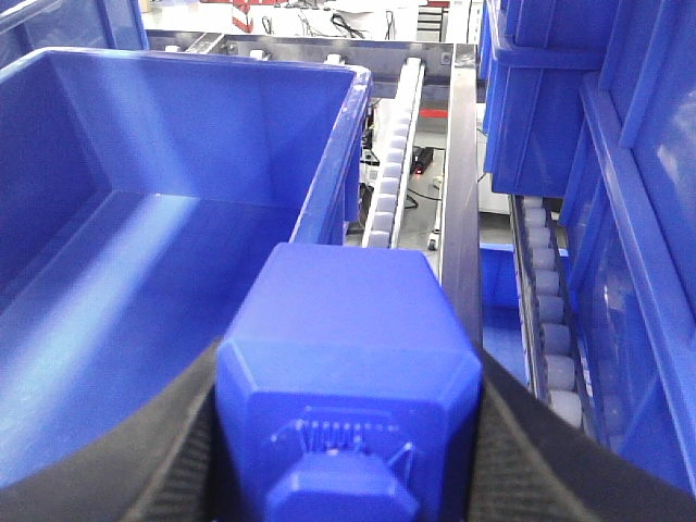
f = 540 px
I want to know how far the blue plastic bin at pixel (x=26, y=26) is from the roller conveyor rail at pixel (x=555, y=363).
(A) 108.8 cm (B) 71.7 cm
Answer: B
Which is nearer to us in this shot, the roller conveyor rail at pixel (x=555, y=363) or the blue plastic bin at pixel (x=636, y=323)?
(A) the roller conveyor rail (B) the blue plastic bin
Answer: B
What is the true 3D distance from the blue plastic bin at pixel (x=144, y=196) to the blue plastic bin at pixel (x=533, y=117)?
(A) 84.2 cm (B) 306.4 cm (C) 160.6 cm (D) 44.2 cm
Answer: D
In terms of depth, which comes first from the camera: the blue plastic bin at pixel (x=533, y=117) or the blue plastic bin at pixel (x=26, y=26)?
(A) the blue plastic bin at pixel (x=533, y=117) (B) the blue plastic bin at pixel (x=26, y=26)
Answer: A
